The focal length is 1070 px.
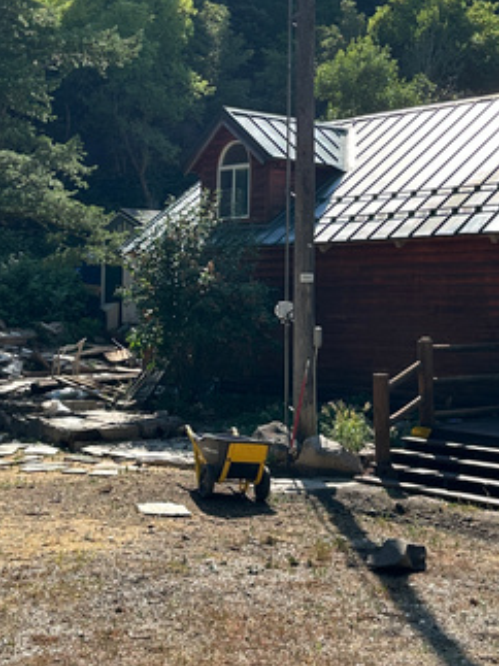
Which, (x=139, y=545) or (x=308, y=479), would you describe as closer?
(x=139, y=545)

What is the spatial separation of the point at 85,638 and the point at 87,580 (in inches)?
57.2

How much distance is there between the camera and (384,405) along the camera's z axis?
13.7 metres

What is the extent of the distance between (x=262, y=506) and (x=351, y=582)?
3.43 metres

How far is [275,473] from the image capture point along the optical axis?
13.8m

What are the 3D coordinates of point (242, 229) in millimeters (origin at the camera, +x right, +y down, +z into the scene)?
(-129, -1883, 19287)

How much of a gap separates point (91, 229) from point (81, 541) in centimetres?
1589

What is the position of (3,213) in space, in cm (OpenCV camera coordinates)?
(-562, -276, 2445)

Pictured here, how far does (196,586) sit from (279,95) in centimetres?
4587

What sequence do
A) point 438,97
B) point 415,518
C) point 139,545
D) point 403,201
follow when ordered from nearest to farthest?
1. point 139,545
2. point 415,518
3. point 403,201
4. point 438,97

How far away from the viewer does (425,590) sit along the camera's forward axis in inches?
320

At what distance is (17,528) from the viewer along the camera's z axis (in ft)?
33.5

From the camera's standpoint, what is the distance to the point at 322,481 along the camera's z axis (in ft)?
44.2

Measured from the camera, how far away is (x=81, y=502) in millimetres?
11642

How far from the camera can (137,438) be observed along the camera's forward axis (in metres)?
16.5

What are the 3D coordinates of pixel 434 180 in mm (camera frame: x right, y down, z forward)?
(3041, -2513, 17308)

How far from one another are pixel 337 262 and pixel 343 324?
3.55 ft

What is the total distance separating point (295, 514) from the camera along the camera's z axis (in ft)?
37.4

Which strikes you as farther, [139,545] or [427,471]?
[427,471]

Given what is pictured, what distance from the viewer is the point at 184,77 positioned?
47.6m

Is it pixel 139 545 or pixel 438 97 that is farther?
pixel 438 97

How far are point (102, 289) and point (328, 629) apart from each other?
27063 millimetres

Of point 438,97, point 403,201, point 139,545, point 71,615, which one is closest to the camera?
point 71,615
